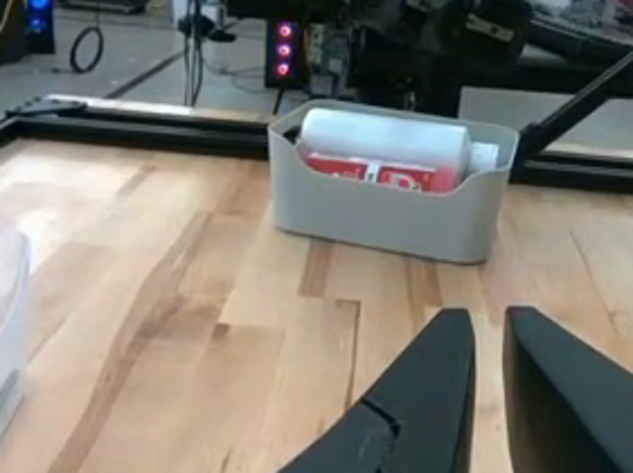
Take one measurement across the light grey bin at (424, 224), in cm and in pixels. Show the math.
Real span ≈ 18.4 cm
Edges: (270, 163), (500, 197)
Apparent span = √((500 − 270)² + (197 − 163)²) = 232 px
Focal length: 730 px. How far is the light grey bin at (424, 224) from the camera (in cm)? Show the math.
Depth = focal length × real span ÷ apparent span = 730 × 18.4 ÷ 232 = 57.9 cm
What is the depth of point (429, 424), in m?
0.069
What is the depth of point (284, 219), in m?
0.595
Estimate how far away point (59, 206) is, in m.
0.598
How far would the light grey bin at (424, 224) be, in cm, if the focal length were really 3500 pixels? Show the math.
Depth = focal length × real span ÷ apparent span = 3500 × 18.4 ÷ 232 = 277.6 cm
